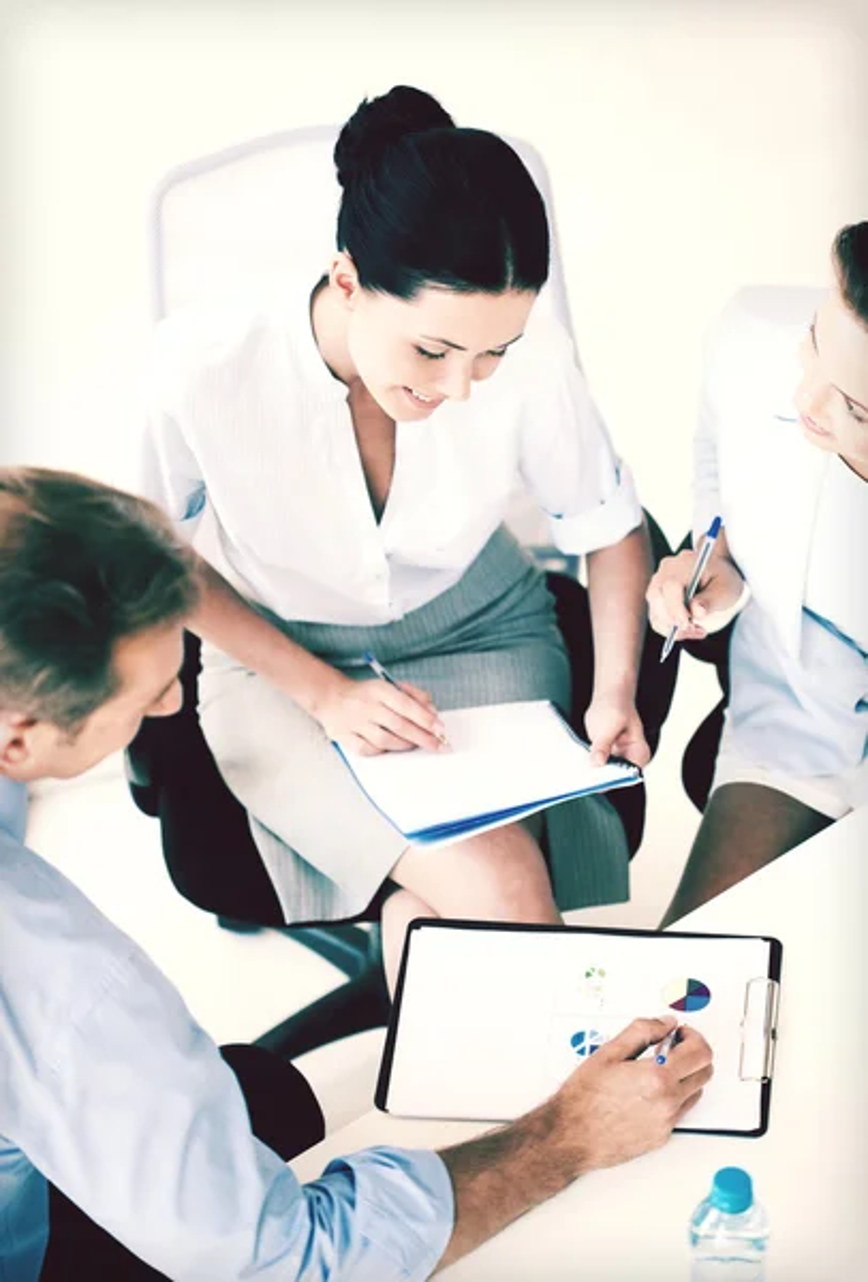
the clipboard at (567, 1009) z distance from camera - 1.8 m
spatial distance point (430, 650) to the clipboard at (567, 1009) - 0.4 m
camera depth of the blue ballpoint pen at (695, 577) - 2.1 m
